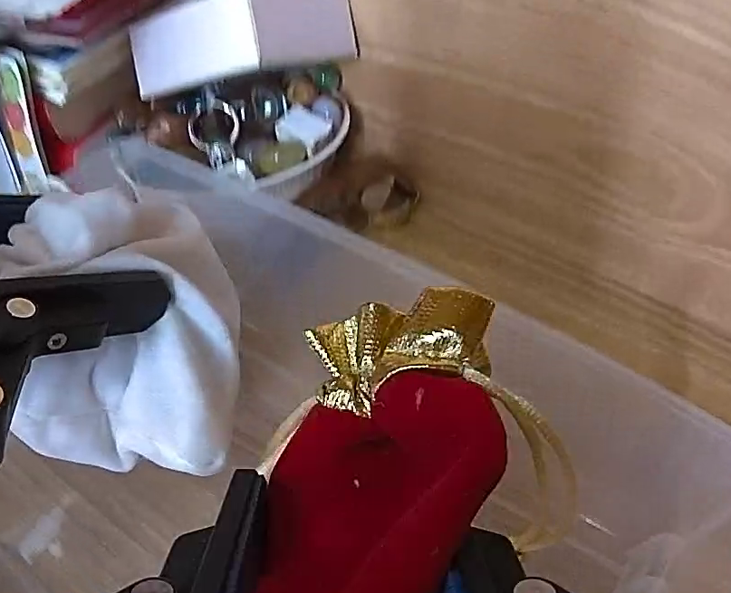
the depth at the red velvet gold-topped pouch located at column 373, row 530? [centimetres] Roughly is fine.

9

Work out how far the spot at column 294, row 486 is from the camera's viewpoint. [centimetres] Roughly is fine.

10

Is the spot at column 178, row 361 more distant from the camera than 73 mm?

Yes

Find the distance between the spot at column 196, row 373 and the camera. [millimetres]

142

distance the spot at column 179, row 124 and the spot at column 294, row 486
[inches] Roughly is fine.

7

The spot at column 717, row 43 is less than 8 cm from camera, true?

No

